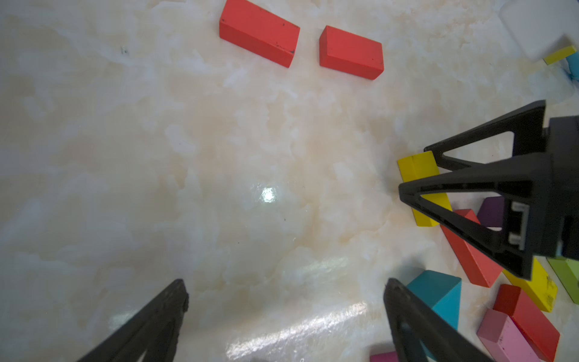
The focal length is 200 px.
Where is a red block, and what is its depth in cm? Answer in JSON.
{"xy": [250, 26], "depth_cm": 15.5}
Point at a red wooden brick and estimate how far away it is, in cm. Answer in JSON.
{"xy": [513, 302], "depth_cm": 18.5}
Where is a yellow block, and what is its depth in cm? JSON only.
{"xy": [417, 166], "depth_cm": 17.4}
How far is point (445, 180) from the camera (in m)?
0.130
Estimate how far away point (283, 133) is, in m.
0.161
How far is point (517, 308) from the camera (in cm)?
18.2
